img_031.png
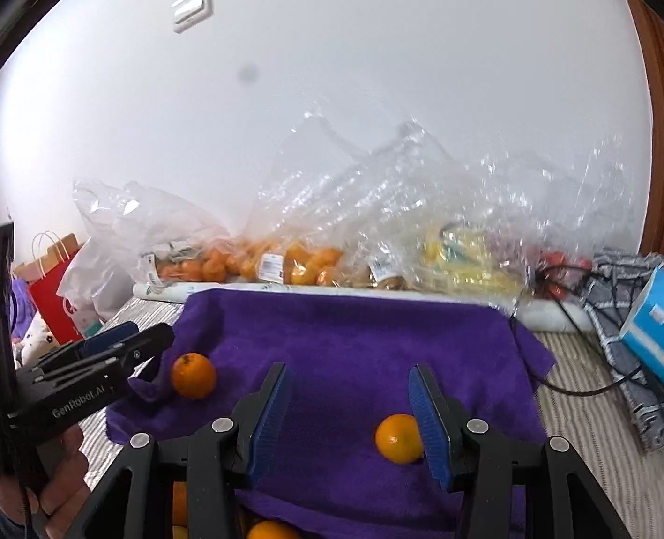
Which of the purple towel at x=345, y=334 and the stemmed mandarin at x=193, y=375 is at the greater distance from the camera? the purple towel
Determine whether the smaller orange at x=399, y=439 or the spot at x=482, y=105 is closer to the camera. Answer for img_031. the smaller orange at x=399, y=439
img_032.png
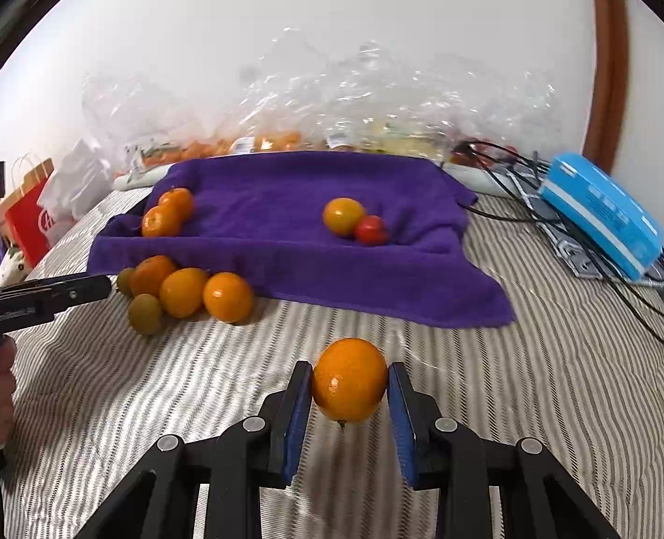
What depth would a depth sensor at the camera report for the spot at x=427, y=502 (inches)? 3.5 inches
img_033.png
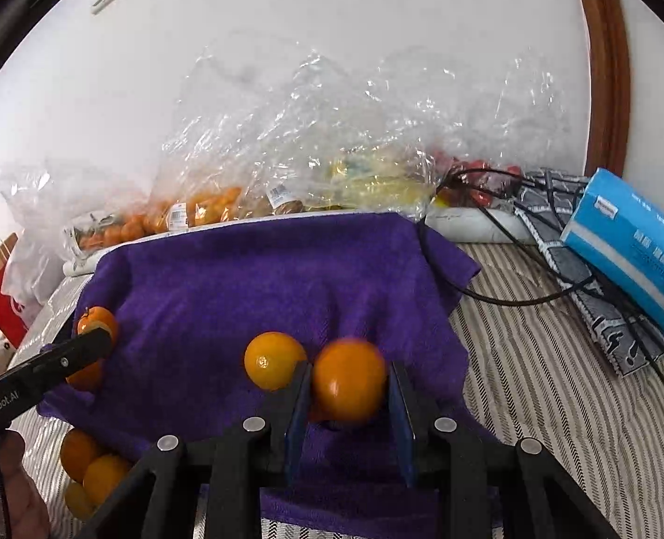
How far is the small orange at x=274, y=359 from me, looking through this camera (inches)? 5.5 inches
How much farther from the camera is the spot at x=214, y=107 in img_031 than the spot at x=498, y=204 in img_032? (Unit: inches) 3.8 inches
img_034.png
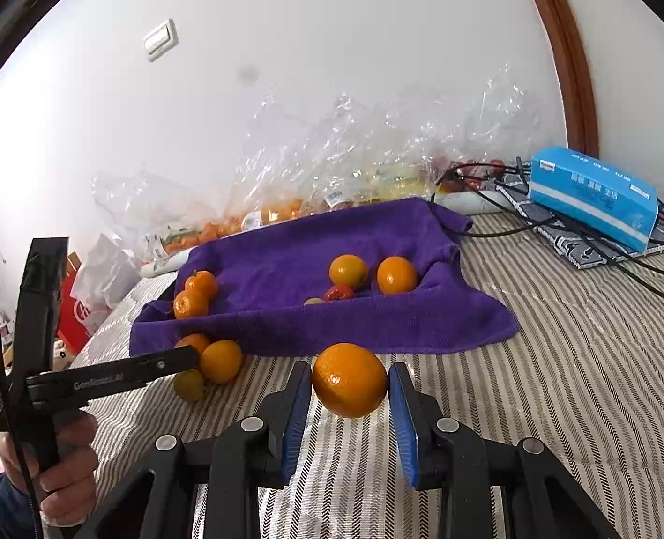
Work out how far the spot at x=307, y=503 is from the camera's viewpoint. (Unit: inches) 4.4 inches
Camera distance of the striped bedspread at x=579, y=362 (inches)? 5.0 inches
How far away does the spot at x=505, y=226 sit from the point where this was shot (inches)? 11.9 inches
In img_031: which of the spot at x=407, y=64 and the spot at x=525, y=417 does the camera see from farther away the spot at x=407, y=64
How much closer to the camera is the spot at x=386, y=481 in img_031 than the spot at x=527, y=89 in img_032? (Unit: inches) 6.8 inches
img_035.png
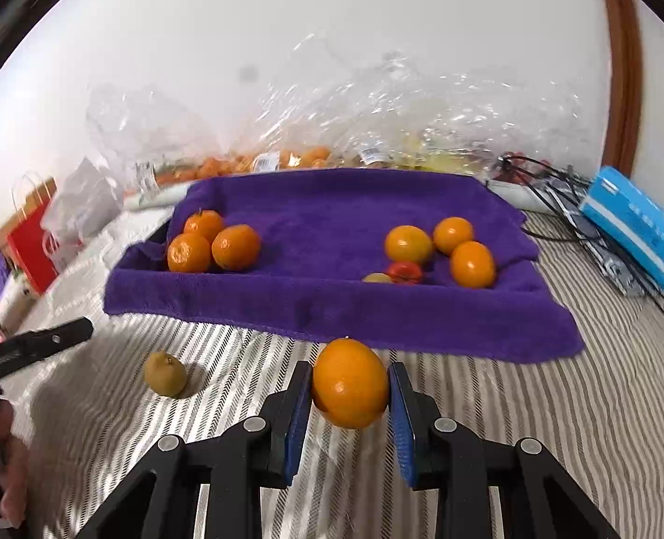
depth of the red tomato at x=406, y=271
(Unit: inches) 7.2 inches
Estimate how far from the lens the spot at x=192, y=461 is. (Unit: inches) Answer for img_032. 2.4 inches
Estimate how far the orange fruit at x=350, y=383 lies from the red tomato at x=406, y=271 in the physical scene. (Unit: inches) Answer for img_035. 4.0 inches
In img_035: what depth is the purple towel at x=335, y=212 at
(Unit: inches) 11.8 inches
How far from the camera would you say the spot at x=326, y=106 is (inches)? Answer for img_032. 15.7 inches
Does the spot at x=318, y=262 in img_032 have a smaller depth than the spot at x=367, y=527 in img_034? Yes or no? no
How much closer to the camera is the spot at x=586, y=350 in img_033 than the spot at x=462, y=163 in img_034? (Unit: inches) 9.4 inches
